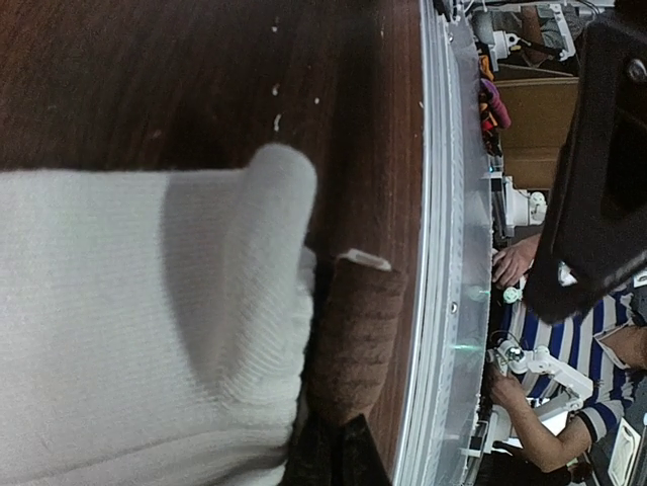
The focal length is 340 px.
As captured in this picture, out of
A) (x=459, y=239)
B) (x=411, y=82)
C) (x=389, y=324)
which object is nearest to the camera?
(x=389, y=324)

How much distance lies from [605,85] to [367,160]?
0.305 feet

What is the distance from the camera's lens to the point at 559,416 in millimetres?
753

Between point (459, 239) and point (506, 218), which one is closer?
point (459, 239)

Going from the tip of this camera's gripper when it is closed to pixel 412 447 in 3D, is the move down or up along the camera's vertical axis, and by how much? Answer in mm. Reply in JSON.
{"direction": "down", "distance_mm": 83}

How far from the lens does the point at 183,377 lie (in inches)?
2.40

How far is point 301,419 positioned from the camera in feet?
0.271

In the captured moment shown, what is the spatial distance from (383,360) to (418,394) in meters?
0.147

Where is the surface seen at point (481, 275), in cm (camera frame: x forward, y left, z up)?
(47.9, -22.4, -3.4)

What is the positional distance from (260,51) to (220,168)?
0.036 m

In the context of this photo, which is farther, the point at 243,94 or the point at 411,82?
the point at 411,82

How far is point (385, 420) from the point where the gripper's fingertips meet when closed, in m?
0.082

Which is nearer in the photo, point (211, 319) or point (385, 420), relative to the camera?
point (211, 319)

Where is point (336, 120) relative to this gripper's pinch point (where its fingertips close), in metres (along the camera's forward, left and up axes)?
(0.020, 0.000, 0.099)

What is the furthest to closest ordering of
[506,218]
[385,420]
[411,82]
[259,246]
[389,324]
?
1. [506,218]
2. [411,82]
3. [385,420]
4. [389,324]
5. [259,246]

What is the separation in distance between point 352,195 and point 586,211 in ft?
0.263

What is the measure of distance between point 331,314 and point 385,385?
3.70 inches

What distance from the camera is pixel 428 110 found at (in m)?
0.225

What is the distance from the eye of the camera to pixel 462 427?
0.433 m

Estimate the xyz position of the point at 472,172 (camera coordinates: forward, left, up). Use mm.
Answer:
(392, -174, 100)

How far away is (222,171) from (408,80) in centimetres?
16.2

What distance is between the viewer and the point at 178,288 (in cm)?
6.1

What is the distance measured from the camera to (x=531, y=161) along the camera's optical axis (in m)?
2.248

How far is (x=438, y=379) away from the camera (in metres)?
0.241

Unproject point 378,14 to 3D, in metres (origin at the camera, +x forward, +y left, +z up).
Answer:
(0.150, -0.025, 0.126)

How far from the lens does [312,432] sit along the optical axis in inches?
3.11

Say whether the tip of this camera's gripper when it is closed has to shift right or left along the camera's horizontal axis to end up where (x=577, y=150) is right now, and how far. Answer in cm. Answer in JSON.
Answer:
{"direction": "right", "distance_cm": 5.9}
